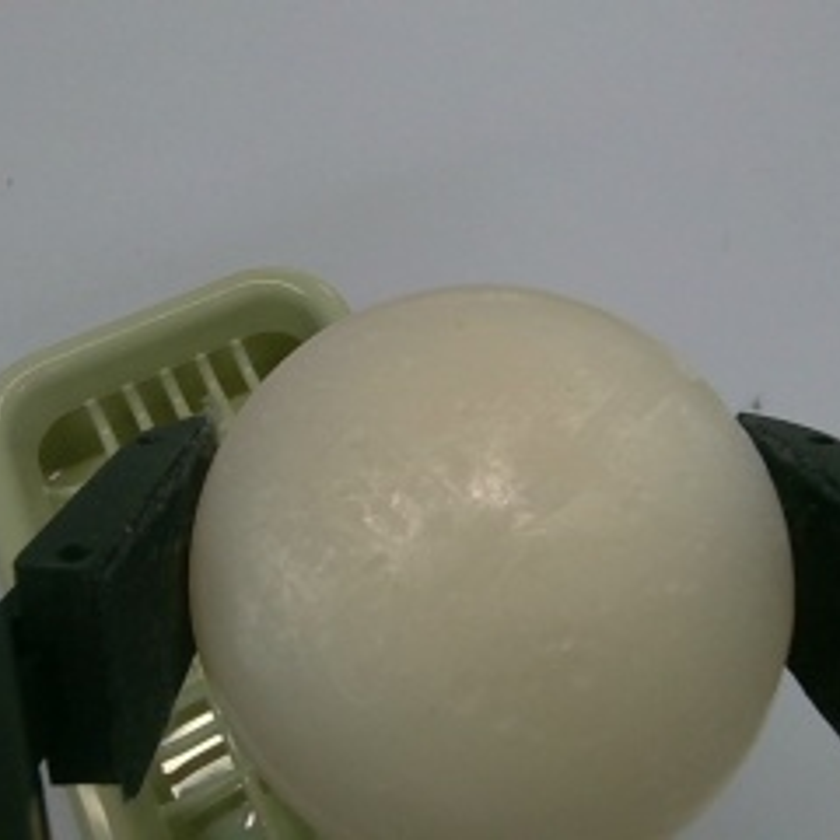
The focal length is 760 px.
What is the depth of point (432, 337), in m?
0.080
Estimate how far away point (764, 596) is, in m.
0.075
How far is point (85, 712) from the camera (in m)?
0.068
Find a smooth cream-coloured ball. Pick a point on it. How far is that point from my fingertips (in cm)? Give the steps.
Where the fingertips would meet: pixel (457, 470), depth ≈ 11.4 cm
Smooth cream-coloured ball: pixel (491, 582), depth ≈ 6.8 cm
Forward = object depth − fingertip depth = 6.8 − 11.4 = -4.6 cm
Right of the fingertips ≈ -0.1 cm
Down from the fingertips ≈ 0.7 cm
Total distance = √(forward² + right² + down²) = √((-4.6)² + (-0.1)² + 0.7²) = 4.7 cm
